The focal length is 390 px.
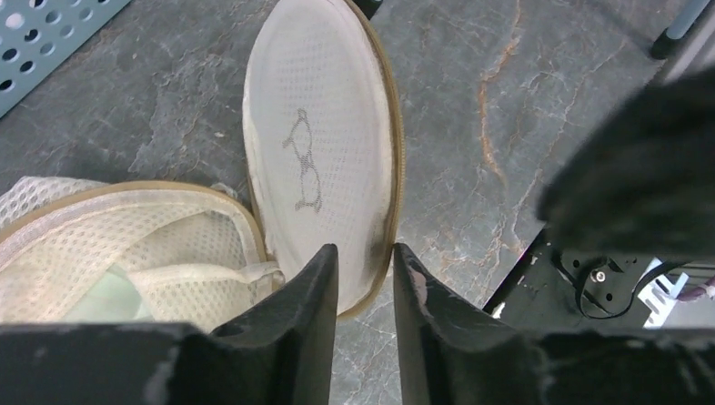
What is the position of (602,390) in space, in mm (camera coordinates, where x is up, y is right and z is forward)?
(-15, 19, 30)

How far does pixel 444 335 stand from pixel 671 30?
415 millimetres

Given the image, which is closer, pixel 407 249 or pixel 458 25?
pixel 407 249

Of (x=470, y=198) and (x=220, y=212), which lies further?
(x=470, y=198)

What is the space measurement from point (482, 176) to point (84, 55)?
288 millimetres

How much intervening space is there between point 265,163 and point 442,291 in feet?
0.51

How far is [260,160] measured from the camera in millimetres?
231

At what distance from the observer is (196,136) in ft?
0.87

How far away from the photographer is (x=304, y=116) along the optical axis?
0.18 metres

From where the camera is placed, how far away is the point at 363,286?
151 mm

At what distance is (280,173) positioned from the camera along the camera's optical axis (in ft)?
0.69

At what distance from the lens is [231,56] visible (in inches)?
10.81

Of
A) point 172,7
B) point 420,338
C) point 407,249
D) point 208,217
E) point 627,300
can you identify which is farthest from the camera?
point 627,300

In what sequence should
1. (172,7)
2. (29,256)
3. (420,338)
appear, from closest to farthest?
(420,338) < (29,256) < (172,7)

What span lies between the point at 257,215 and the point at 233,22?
0.14 metres

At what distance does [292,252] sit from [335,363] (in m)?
0.10

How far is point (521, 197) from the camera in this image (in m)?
0.31

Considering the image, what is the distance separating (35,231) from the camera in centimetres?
18.5

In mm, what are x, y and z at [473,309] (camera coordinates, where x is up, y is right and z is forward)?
(-24, 25, 85)

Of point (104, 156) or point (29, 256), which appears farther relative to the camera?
point (104, 156)

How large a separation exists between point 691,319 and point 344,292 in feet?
1.15

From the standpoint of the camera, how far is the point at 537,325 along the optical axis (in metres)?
0.30

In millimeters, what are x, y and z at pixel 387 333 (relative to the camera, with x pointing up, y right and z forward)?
(-93, 21, 277)
